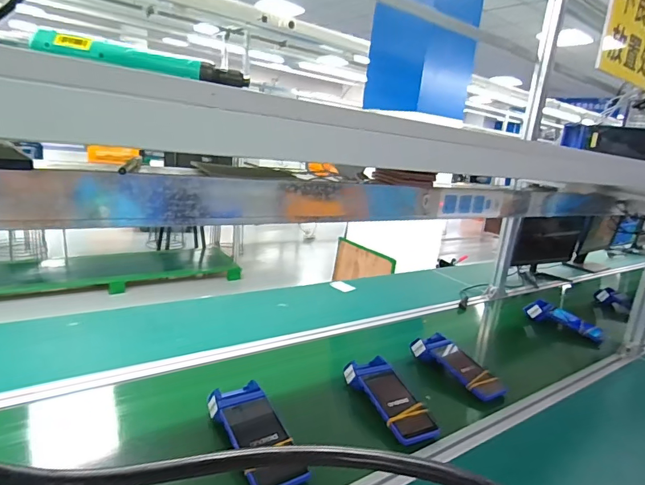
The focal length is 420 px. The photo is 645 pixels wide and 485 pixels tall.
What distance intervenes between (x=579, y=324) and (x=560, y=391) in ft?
1.000

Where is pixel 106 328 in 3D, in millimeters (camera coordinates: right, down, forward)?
(-483, 196, 1011)

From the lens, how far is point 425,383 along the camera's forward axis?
38.70 inches

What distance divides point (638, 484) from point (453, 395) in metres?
0.371

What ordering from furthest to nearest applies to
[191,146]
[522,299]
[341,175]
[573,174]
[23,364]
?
[522,299] > [573,174] > [23,364] > [341,175] > [191,146]

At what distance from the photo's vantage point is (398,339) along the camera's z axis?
1.333 meters

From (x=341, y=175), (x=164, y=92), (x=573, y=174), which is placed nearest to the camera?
(x=164, y=92)

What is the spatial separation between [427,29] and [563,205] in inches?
58.24

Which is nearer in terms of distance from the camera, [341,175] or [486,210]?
[341,175]

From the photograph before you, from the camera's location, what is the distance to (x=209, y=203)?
0.561m

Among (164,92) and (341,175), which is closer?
(164,92)

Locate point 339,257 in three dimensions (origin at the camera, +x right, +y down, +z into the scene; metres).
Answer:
(0.138, 0.106, 2.988)

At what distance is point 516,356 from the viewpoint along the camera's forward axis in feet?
4.199

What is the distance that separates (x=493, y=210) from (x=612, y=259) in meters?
1.936

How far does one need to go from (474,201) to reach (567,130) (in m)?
0.494

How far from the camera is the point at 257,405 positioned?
0.704 meters

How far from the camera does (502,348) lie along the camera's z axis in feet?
4.413

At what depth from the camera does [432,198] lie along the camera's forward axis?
2.468 ft

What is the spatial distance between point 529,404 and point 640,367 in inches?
14.43

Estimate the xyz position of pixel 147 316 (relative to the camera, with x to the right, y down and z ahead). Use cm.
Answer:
(-40.8, 17.7, 104.7)

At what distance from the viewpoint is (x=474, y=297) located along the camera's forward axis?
4.681 feet

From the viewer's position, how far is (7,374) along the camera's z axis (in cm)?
93.6

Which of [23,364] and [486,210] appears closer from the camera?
[486,210]
